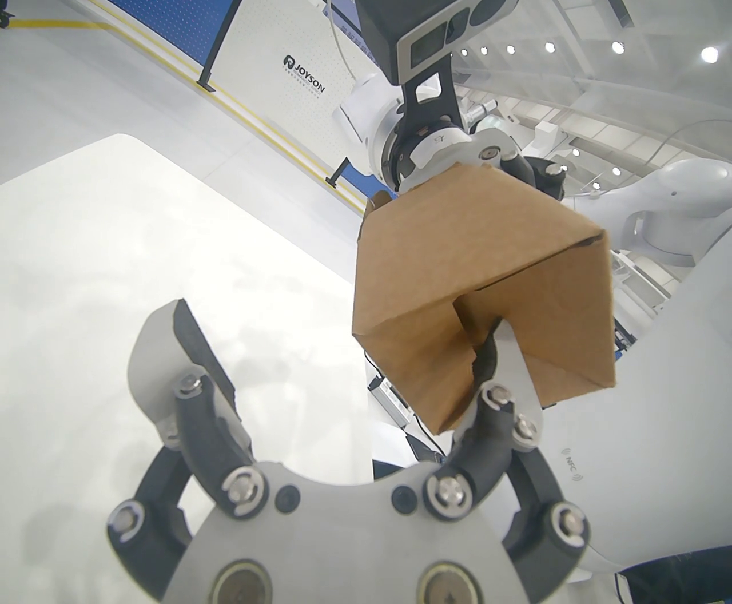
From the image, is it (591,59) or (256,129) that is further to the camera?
(591,59)

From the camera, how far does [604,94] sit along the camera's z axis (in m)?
3.860

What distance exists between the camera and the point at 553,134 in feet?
14.902

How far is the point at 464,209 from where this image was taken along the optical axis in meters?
0.112

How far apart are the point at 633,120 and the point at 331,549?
6023 mm

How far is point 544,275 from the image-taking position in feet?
0.290

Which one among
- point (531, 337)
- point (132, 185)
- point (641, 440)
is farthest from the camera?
point (132, 185)

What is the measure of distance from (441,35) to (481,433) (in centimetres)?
15.1

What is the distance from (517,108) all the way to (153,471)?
6925 millimetres

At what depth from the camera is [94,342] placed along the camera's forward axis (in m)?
0.272

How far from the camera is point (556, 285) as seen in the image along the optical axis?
0.087m

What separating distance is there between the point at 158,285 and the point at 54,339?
13.2 centimetres

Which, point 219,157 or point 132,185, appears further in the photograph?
point 219,157

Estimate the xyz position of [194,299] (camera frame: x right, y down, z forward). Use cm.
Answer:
(-22.1, -1.0, 38.4)

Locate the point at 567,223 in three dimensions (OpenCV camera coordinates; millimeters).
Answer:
(63, -24, 76)

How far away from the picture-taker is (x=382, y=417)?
1371 millimetres

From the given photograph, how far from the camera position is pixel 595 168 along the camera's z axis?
4414 millimetres

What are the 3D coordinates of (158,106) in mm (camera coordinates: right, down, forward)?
(-1257, -1313, 1687)

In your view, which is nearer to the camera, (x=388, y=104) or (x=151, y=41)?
(x=388, y=104)

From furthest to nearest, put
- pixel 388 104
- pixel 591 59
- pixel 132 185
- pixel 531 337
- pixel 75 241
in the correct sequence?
pixel 591 59, pixel 132 185, pixel 75 241, pixel 388 104, pixel 531 337

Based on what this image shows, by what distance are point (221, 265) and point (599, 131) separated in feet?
20.792

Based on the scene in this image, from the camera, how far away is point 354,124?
9.34 inches

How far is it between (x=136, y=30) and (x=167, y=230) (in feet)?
10.435
